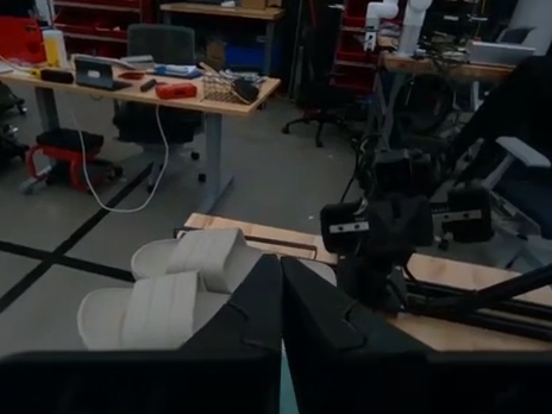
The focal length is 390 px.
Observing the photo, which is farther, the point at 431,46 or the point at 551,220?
the point at 431,46

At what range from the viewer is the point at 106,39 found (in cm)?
377.9

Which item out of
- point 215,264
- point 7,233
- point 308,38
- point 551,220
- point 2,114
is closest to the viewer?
point 215,264

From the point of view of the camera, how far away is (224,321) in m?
0.067

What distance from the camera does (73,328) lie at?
60.76 inches

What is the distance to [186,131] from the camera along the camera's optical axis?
245.1cm

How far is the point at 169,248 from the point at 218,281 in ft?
0.349

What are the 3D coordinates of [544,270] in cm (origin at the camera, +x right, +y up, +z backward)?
(41.2, -9.9, -62.5)

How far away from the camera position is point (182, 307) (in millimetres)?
378

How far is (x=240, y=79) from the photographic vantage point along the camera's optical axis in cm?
205.6

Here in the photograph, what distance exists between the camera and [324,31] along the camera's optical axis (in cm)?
396.7

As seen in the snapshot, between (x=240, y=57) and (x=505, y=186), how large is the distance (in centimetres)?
330.4

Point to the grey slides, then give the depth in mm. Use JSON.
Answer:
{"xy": [173, 288], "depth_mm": 400}

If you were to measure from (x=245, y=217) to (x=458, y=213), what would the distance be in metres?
2.023

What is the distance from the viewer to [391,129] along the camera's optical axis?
2503mm

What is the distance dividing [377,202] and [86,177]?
238.4 cm

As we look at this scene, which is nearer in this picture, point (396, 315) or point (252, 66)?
point (396, 315)

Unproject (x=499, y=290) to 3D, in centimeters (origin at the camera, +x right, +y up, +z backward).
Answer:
(36.1, -13.7, -65.3)
